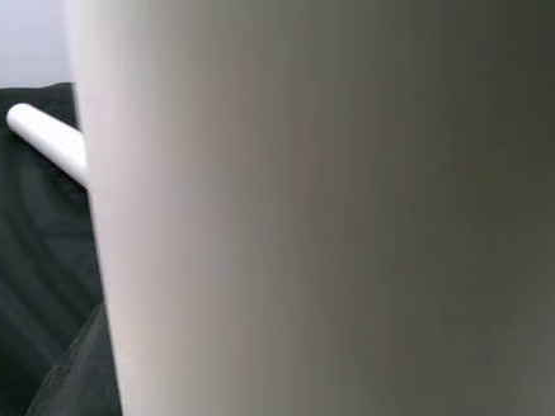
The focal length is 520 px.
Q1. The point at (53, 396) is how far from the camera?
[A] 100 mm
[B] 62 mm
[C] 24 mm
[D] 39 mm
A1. [B]

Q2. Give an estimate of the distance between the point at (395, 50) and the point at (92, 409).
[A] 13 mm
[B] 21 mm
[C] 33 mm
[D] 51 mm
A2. [D]

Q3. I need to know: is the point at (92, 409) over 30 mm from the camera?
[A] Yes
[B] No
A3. [A]

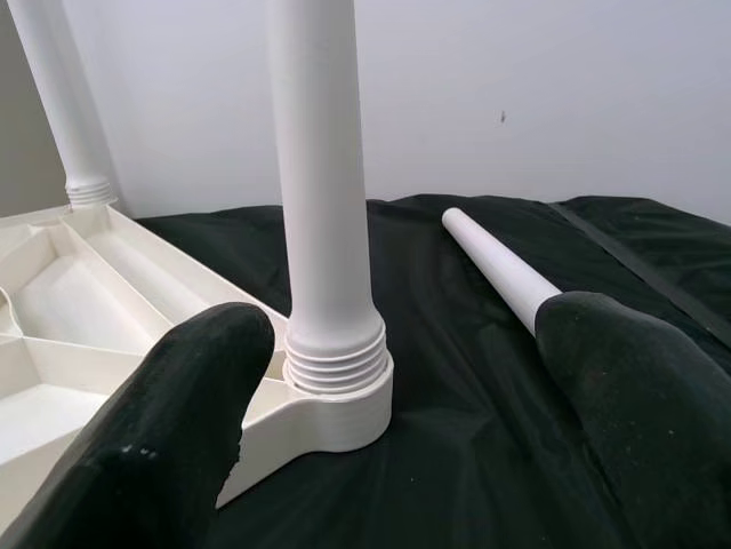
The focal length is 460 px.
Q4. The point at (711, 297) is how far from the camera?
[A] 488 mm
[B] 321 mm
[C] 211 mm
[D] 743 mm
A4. [B]

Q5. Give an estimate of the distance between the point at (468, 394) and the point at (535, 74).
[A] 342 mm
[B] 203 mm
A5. [A]

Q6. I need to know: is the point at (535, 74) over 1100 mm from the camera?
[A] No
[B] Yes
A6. [A]

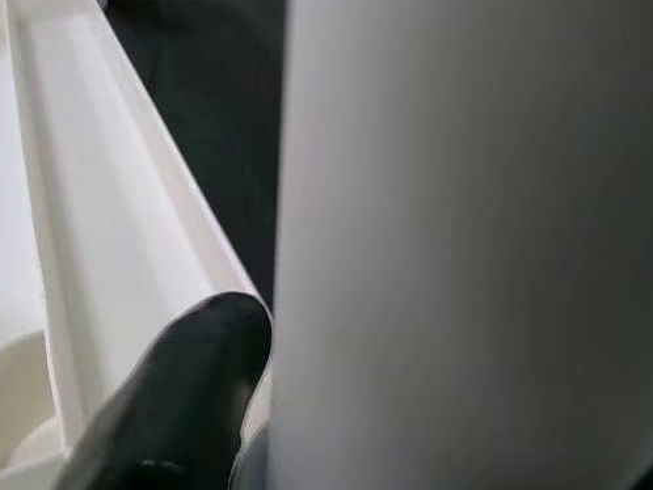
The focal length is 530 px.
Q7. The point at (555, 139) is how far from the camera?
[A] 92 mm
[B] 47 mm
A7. [B]

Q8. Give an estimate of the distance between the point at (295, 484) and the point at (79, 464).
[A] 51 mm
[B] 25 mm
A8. [B]

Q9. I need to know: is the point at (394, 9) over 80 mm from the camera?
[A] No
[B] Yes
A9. [A]

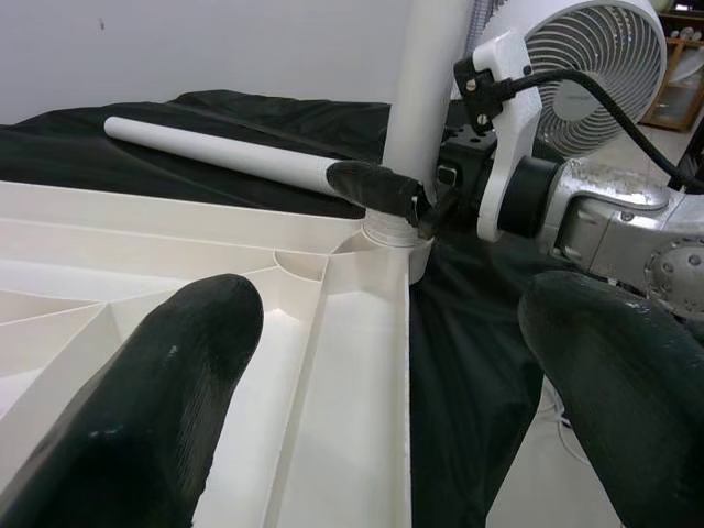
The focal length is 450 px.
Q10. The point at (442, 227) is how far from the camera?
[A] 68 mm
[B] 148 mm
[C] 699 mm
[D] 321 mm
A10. [D]

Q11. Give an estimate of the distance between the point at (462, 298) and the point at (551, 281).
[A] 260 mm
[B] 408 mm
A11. [A]

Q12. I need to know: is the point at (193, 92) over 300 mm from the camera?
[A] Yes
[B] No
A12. [A]

